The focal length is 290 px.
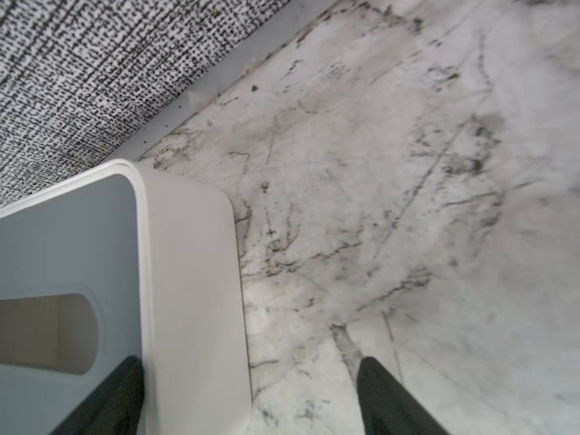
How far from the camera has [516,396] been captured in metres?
0.105

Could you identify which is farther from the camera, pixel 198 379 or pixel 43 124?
pixel 43 124

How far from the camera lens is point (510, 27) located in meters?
0.114

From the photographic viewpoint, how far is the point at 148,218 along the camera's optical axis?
94mm

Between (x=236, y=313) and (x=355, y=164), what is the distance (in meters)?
0.084

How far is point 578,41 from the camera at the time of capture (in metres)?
0.108

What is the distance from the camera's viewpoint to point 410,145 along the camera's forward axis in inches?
4.85

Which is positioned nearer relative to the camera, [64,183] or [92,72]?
[64,183]

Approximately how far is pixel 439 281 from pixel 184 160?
14.2cm

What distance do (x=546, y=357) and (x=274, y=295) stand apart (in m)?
0.096

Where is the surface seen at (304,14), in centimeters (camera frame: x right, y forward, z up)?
(0.6, 14.6, 9.6)

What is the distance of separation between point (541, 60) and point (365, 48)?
0.061 meters

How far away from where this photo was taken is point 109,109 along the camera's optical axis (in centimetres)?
18.0

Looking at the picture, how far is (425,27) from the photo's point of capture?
0.409ft

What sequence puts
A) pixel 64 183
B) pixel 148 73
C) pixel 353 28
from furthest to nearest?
pixel 148 73, pixel 353 28, pixel 64 183

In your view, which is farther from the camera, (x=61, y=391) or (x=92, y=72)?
(x=92, y=72)

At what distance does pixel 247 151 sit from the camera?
5.94 inches

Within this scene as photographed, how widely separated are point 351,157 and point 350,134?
1.0cm

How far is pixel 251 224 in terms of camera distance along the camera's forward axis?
0.146 meters

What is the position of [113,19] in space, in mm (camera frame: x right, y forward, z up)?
(-93, 138, 97)

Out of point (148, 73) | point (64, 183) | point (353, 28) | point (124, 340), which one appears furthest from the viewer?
point (148, 73)

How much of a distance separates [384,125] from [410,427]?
100mm

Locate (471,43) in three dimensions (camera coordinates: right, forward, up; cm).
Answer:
(6.8, 11.8, 6.2)
